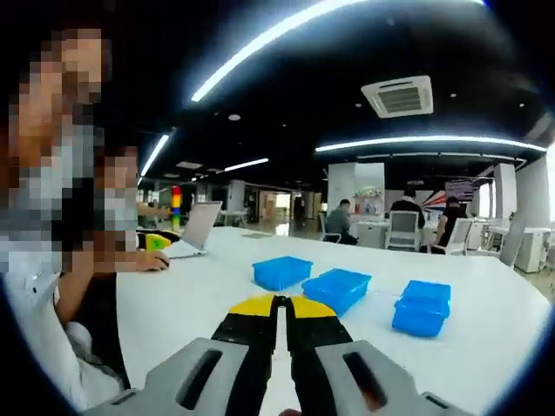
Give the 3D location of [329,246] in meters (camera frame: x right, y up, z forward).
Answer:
(0.311, -0.231, 1.054)

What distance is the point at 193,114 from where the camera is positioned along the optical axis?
289.3 cm

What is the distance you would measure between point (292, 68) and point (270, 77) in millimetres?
341

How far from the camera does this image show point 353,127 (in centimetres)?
310.9

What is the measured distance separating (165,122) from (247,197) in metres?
2.950

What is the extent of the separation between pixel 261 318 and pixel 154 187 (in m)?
6.259

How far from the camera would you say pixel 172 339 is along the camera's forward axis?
21.7 centimetres

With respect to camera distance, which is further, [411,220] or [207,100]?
[207,100]

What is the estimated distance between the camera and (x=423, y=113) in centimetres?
181.2

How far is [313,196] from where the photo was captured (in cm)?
498.8

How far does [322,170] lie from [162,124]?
14.197ft

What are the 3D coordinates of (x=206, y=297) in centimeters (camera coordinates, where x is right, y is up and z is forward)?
(-18.2, -22.6, 40.3)

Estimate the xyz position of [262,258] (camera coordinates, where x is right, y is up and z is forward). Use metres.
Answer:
(-0.066, -0.226, 0.794)

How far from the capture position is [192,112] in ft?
9.263

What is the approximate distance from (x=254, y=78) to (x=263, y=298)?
265.5 cm

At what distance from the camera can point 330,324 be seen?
7.2cm

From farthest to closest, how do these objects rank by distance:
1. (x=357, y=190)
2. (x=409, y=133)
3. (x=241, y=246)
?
(x=357, y=190) > (x=409, y=133) > (x=241, y=246)

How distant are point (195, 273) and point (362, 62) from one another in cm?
245.2

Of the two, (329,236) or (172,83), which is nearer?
(172,83)

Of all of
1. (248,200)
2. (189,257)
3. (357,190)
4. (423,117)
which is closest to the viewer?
(189,257)

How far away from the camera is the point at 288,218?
4.882 metres

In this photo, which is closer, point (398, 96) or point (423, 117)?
point (398, 96)

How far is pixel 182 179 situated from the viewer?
517.6cm
